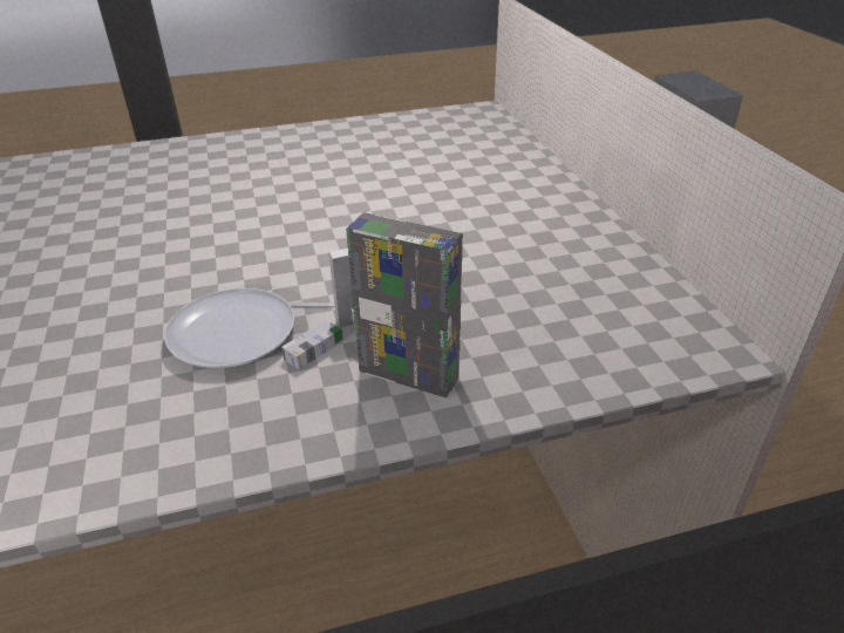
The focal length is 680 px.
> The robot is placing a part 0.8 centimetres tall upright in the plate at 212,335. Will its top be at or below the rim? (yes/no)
Yes.
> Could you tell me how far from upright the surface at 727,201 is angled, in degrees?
0 degrees.
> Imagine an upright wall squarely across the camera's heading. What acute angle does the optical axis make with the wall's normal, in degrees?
37 degrees.
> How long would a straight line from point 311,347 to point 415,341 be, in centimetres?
17.3 centimetres.
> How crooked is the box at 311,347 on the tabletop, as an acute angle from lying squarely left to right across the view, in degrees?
48 degrees.
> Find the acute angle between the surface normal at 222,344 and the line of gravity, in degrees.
0 degrees.
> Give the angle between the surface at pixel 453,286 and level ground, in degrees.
90 degrees.
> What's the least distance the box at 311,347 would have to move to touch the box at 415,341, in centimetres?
5.5 centimetres.
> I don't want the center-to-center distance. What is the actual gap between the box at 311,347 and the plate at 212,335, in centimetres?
1.1 centimetres.
